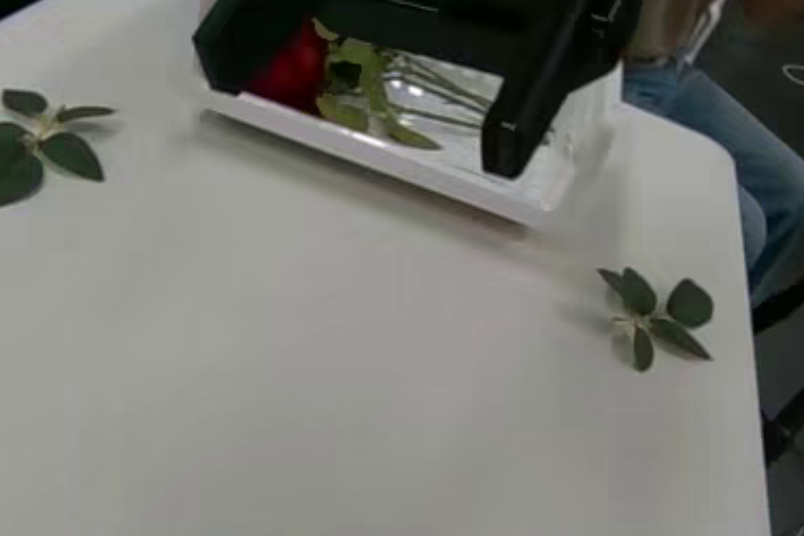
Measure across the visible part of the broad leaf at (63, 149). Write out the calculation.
True size ≈ 4.7 cm
Edge pixels: (42, 140), (101, 166)
Size in the image = sqrt((101 - 42)^2 + (166 - 140)^2) = 64 px
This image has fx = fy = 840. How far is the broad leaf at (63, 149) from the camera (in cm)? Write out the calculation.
Distance = focal length * true size / size in the image = 840 * 4.7 / 64 = 61.7 cm
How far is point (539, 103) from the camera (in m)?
0.218
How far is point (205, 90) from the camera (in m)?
0.688
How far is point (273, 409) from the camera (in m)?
0.519
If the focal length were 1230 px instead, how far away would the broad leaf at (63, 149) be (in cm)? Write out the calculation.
Distance = focal length * true size / size in the image = 1230 * 4.7 / 64 = 90.3 cm
